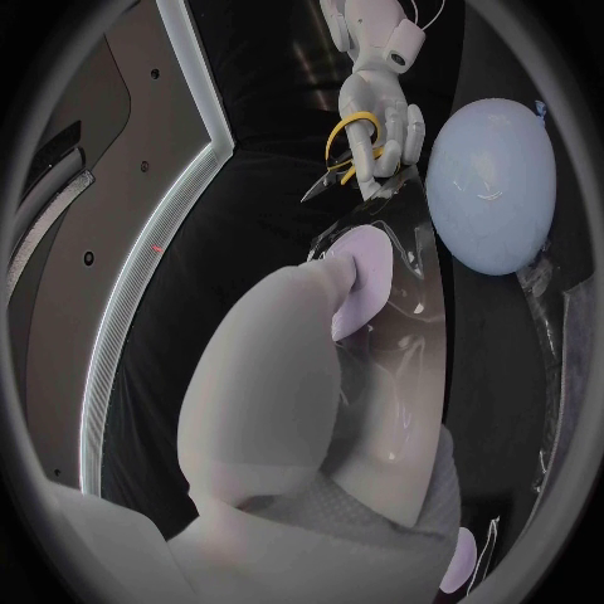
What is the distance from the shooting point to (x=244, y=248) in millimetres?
893

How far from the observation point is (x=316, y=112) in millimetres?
933

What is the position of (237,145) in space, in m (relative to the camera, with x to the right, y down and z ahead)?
(-0.665, -1.253, 1.337)

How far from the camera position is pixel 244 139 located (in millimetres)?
1276

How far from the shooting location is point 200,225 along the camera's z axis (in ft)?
3.486

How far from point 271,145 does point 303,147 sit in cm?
33.1

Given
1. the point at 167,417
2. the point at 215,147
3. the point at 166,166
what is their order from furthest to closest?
1. the point at 215,147
2. the point at 166,166
3. the point at 167,417

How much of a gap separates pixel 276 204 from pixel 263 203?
0.096m

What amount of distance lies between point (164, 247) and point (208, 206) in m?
0.444

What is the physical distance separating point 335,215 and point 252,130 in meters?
1.130

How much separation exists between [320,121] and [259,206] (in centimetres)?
70.7

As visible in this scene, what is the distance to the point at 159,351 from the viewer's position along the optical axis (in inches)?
30.49

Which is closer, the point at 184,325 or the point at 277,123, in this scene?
the point at 184,325

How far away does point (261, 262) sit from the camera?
0.837 metres

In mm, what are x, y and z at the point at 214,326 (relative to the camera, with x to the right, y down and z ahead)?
(-441, 94, 765)

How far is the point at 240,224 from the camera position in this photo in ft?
3.181

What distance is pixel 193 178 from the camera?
1.114 meters

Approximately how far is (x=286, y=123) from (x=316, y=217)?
831mm

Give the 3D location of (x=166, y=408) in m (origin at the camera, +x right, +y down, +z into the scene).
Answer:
(-0.719, 0.443, 0.651)

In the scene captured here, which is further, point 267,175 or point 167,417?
point 267,175

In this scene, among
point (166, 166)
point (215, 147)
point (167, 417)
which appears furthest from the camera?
point (215, 147)

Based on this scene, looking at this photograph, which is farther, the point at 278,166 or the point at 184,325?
the point at 278,166

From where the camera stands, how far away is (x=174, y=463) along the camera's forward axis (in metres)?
0.542
